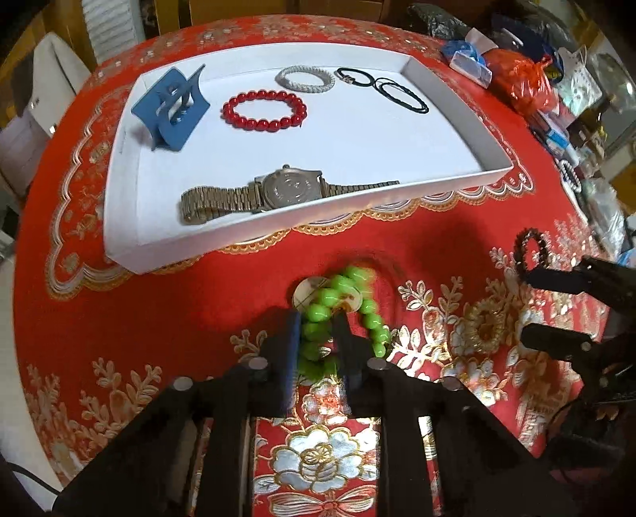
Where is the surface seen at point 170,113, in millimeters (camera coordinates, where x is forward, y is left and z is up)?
(159, 127, 129)

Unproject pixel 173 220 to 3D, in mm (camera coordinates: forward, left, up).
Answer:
(137, 91, 26)

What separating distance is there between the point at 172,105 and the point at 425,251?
212 mm

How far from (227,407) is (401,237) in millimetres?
145

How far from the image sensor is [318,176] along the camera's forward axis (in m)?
0.153

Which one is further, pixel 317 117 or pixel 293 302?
pixel 317 117

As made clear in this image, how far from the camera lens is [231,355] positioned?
0.120 m

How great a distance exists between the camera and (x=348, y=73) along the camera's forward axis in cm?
22.5

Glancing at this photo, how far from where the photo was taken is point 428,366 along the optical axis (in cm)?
13.3

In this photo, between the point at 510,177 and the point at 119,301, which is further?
the point at 510,177

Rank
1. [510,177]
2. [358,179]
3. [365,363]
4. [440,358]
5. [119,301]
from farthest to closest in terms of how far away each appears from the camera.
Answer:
1. [510,177]
2. [358,179]
3. [440,358]
4. [119,301]
5. [365,363]

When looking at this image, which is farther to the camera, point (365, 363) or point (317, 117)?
point (317, 117)

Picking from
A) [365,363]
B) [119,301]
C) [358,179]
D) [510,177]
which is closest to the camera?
[365,363]

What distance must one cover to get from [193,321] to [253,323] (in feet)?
0.115

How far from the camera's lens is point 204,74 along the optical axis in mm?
183

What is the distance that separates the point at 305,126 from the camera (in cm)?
17.9

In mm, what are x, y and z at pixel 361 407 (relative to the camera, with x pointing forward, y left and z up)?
(67, -15, -47)

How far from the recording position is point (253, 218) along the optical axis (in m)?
0.113

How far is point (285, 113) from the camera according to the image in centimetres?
18.1

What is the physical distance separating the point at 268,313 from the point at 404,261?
0.093 m

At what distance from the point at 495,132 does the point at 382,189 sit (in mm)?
312

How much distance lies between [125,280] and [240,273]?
0.079 m

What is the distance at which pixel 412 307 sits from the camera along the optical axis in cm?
14.5
